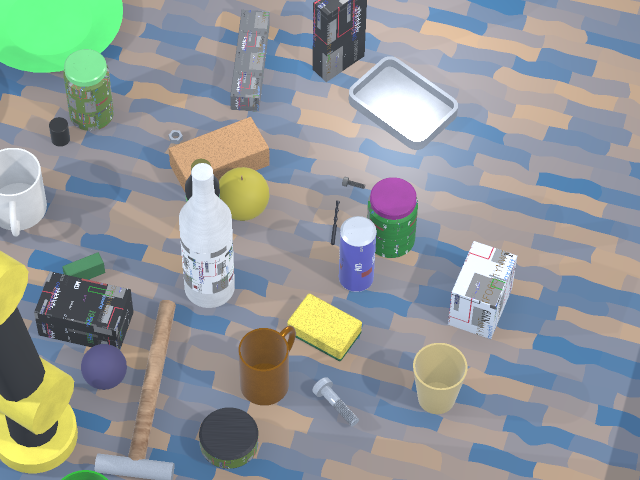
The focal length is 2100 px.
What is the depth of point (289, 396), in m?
3.069
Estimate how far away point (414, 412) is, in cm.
305.7
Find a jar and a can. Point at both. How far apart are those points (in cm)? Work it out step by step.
Jar: at (393, 216), depth: about 310.6 cm
Can: at (357, 253), depth: about 307.5 cm
Gap across the image: about 7.7 cm
Depth gap = 310.6 - 307.5 = 3.1 cm
Distance = sqrt(gap across the image^2 + depth gap^2) = sqrt(7.7^2 + 3.1^2) = 8.3 cm
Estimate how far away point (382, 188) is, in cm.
312.8
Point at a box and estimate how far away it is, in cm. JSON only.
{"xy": [338, 35], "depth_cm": 331.0}
